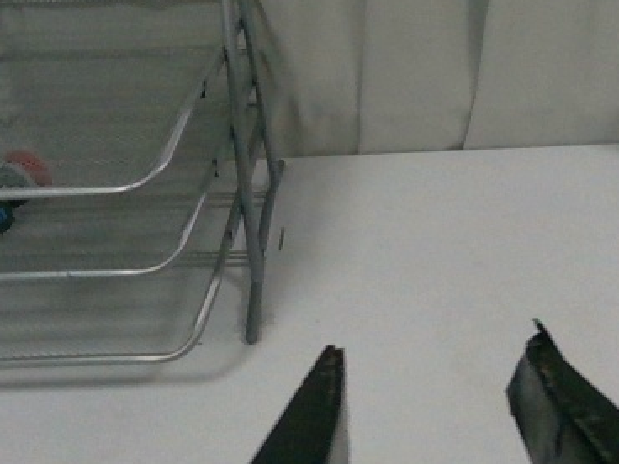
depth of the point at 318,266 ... 0.581 meters
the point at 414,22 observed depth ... 0.656 meters
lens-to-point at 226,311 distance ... 0.536 meters
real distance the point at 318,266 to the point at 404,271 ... 0.074 meters
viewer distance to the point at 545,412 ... 0.086 meters
